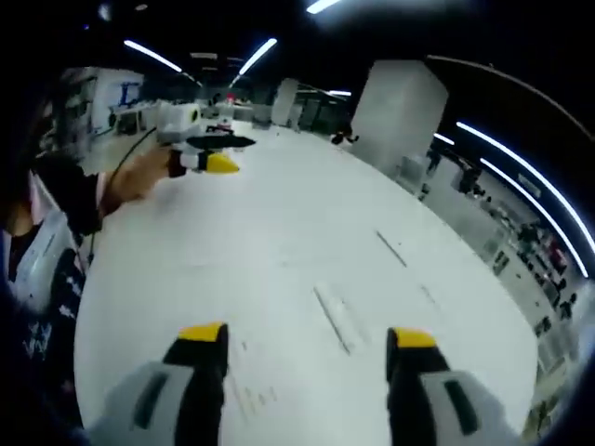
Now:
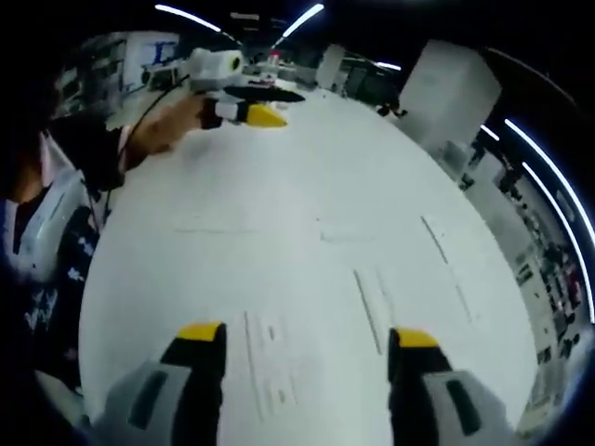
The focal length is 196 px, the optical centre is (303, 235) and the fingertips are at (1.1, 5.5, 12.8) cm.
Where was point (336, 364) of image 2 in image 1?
[307, 369]
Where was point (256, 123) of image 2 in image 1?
[214, 170]
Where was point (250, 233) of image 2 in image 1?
[218, 266]
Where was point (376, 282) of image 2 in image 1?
[336, 295]
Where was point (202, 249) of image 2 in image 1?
[178, 282]
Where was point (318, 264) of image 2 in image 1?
[280, 285]
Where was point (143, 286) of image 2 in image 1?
[129, 317]
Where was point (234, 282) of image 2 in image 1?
[208, 307]
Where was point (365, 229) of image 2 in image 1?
[321, 250]
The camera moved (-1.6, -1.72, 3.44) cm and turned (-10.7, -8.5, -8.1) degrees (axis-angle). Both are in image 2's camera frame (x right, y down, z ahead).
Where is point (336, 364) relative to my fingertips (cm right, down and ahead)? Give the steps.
Match in image 1: (307, 369)
Lens distortion: noticeable, but triangulation still works here
With the camera's turn undone = (307, 369) rotated by (10.7, 8.5, 8.1) degrees = (320, 323)
Shift in y = 323 - 364 = -41 px
Pixels from centre = 323 - 235 = 88 px
Depth = (focal length · move down - pixels from centre · move ahead) / shift = (196 · (-1.72) - 88 · 3.44) / (-41) = (-337.12 - 302.72) / (-41) = -639.84 / (-41) = 15.6 cm
Right of the camera ≈ 3.1 cm
Down from the camera ≈ 12.3 cm
From the fingertips = (right, down, depth) - fingertips = (3.1, 12.3, 15.6) - (1.1, 5.5, 12.8) = (2.0, 6.8, 2.8) cm
Between the fingers? no
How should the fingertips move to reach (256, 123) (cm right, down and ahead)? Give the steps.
Match in image 1: (214, 170)
Lens distortion: too large to triangulate
Depth by eye ≈ 20.1 cm
Right of the camera ≈ -5.7 cm
Down from the camera ≈ -13.5 cm
From the fingertips = (right, down, depth) - fingertips = (-5.7, -13.5, 20.1) - (1.1, 5.5, 12.8) = (-6.8, -19.0, 7.3) cm
Between the fingers? no
